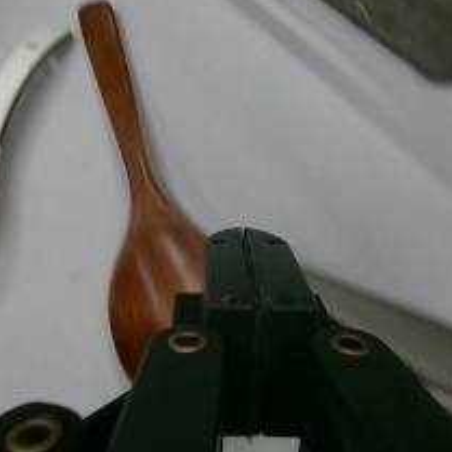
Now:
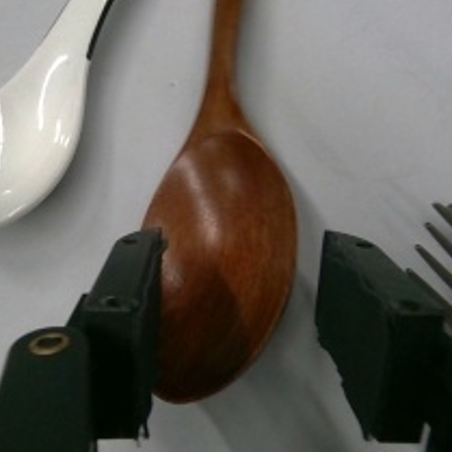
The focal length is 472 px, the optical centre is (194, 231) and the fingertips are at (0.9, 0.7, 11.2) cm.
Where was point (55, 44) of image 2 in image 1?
out of view
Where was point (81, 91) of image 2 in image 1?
out of view
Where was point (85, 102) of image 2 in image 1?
out of view
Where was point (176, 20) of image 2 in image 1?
[74, 107]
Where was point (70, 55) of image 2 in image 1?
out of view
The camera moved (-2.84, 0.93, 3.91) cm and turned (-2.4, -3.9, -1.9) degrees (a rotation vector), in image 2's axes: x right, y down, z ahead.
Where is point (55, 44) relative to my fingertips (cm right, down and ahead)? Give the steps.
Match in image 1: out of view, so can't triangulate
Depth by eye ~ 14.4 cm
Right of the camera = (x - centre x) * depth / focal length = (55 - 194) * 14.4 / 472 = -4.2 cm
Down from the camera = (y - centre y) * depth / focal length = (44 - 231) * 14.4 / 472 = -5.7 cm
Offset = (right, down, depth) - fingertips = (-4.2, -5.7, 14.4) - (0.9, 0.7, 11.2) = (-5.1, -6.4, 3.2) cm
Between the fingers? no
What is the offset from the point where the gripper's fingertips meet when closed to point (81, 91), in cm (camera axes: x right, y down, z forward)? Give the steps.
Match in image 1: out of view, so can't triangulate
Depth by eye ~ 13.6 cm
Right of the camera = (x - centre x) * depth / focal length = (81 - 194) * 13.6 / 472 = -3.3 cm
Down from the camera = (y - centre y) * depth / focal length = (91 - 231) * 13.6 / 472 = -4.0 cm
Offset = (right, down, depth) - fingertips = (-3.3, -4.0, 13.6) - (0.9, 0.7, 11.2) = (-4.2, -4.7, 2.4) cm
Between the fingers? no
